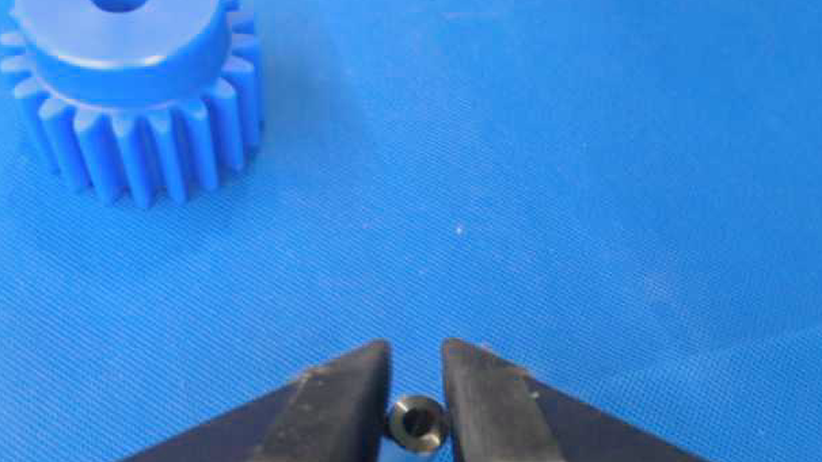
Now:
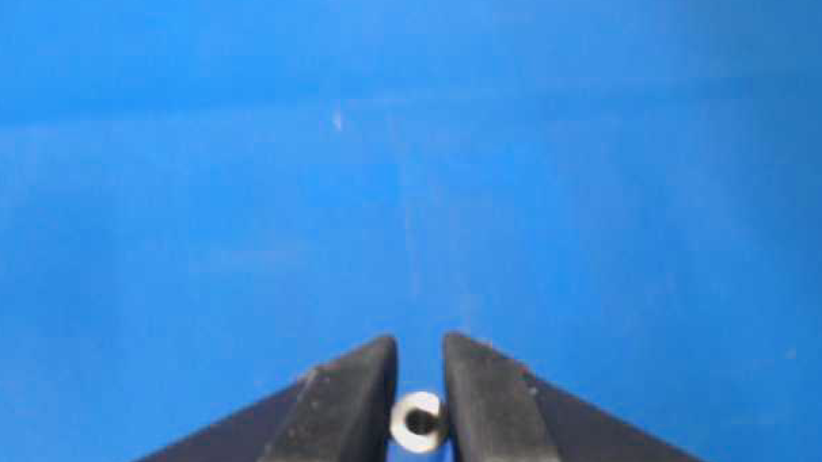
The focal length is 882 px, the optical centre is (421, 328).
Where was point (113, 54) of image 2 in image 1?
out of view
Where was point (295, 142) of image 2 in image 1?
out of view
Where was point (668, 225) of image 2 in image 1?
out of view
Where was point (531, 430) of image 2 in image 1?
on the gripper
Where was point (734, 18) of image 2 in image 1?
out of view
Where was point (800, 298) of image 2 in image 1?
out of view
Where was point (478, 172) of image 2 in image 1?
out of view
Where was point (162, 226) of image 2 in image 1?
out of view
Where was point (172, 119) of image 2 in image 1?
out of view
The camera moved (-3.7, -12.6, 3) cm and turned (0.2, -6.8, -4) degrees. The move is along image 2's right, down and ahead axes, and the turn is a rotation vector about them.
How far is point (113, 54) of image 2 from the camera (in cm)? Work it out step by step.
Same point in image 1: out of view, so can't triangulate
Depth ≈ 32.1 cm
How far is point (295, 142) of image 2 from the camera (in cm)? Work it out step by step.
Same point in image 1: out of view, so can't triangulate
Depth ≈ 30.2 cm
